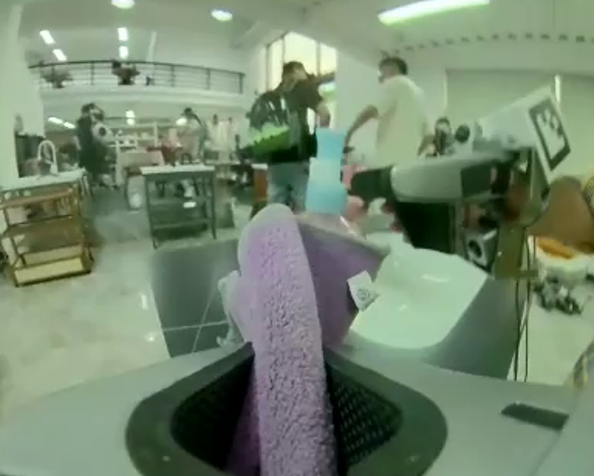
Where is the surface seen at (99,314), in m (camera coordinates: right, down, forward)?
(-1.218, 0.499, 1.142)

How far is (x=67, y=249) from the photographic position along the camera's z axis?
1496mm

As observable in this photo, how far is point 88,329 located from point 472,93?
5349 mm

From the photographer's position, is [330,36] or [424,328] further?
[330,36]

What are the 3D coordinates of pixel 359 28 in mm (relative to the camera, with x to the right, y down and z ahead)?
(1009, -3110, 2734)

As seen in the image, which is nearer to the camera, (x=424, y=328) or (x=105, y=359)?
(x=424, y=328)

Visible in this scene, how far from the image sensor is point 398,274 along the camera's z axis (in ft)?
1.372

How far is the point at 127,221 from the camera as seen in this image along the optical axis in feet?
7.077

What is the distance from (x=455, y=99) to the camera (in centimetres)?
320.0

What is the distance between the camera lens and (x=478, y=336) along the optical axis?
0.254m

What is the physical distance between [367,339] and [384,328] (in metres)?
0.034

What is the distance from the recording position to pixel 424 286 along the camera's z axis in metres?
0.379

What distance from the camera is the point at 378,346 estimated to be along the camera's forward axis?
24.2 cm

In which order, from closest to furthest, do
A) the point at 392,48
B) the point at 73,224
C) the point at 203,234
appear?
1. the point at 73,224
2. the point at 203,234
3. the point at 392,48

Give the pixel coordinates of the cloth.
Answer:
[290,326]

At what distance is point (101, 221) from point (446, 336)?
2.805 metres

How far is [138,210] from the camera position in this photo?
226.8 centimetres
